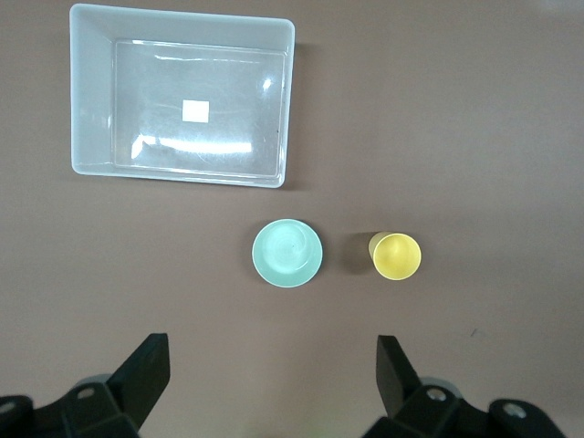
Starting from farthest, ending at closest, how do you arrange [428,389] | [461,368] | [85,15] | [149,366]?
[461,368]
[85,15]
[149,366]
[428,389]

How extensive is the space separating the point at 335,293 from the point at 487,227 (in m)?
0.30

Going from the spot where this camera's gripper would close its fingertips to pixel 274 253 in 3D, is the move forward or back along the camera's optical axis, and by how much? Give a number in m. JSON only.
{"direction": "forward", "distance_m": 0.481}

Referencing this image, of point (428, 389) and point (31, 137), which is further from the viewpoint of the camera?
point (31, 137)

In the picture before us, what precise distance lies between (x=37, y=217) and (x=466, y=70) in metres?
0.80

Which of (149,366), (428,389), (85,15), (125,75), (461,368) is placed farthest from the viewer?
(461,368)

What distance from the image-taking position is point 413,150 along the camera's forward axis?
2.041 ft

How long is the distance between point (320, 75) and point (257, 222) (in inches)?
10.92

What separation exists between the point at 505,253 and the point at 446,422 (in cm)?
65.6

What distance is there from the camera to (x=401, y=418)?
0.309ft

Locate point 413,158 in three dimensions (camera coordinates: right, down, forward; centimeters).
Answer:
(21.0, -11.4, 62.4)

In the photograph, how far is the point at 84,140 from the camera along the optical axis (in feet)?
1.82

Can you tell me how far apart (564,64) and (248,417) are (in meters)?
0.86

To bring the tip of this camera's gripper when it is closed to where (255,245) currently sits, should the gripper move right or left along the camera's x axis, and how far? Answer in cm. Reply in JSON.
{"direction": "left", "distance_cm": 5.9}

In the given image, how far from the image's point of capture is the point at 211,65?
0.60 m

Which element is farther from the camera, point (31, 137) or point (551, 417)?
point (551, 417)

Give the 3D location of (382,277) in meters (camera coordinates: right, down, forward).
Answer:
(0.162, 0.102, 0.654)

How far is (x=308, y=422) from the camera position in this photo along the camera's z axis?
69.2cm

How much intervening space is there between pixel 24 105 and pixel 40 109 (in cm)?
2.8

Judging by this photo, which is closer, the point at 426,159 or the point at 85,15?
the point at 85,15

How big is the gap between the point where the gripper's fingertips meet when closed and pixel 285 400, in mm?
593

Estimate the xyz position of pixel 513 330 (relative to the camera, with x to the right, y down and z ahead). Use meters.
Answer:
(0.417, 0.206, 0.669)

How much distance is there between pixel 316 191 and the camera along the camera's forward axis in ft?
2.07

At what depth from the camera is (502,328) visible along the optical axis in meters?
0.67

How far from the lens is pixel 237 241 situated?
25.33 inches

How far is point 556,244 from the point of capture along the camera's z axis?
0.65 m

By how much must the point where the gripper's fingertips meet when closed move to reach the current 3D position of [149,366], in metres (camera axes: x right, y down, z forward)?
(-0.044, -0.009, -0.034)
